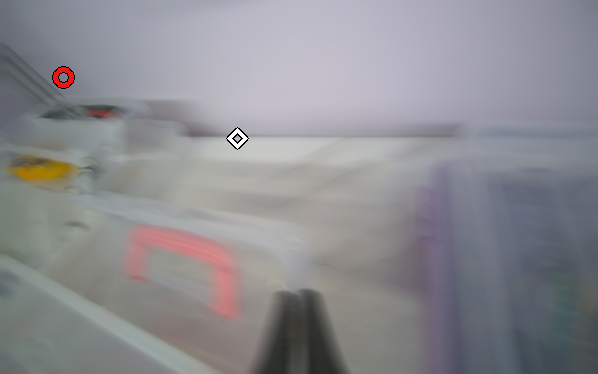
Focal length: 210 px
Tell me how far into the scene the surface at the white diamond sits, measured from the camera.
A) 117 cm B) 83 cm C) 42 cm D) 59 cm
C

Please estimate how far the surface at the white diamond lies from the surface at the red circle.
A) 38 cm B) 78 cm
A

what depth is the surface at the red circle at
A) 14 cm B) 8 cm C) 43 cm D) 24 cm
C

